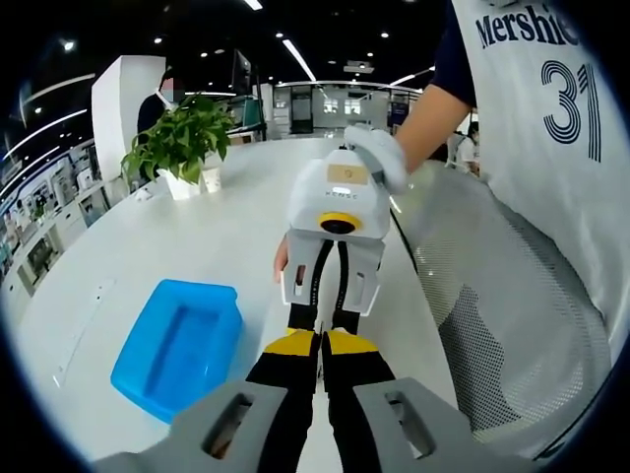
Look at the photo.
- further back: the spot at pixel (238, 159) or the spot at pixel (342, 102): spot at pixel (342, 102)
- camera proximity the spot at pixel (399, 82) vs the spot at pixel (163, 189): spot at pixel (163, 189)
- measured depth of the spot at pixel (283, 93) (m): 4.935
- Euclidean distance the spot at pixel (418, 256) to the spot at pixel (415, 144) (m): 0.200
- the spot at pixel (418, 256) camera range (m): 0.341
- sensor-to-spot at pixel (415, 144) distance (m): 0.224
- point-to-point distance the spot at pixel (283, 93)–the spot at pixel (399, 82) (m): 3.383
